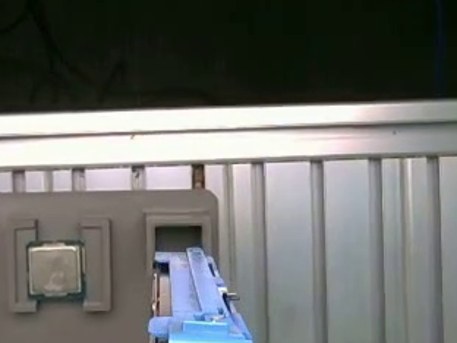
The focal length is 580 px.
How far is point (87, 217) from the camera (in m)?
0.38
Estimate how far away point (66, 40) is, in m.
1.22
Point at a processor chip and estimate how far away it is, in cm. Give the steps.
Location: (56, 263)
Opposite edges: (55, 242), (55, 298)
Size in pixels = 298 - 242 = 56 px
Physical size ~ 3.5 cm
Depth = focal length * physical size / size in pixels = 580 * 3.5 / 56 = 36.2 cm
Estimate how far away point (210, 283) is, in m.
0.18
